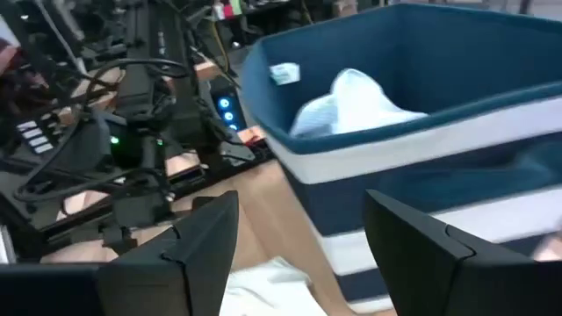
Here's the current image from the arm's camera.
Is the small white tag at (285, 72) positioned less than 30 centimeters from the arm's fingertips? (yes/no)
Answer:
No
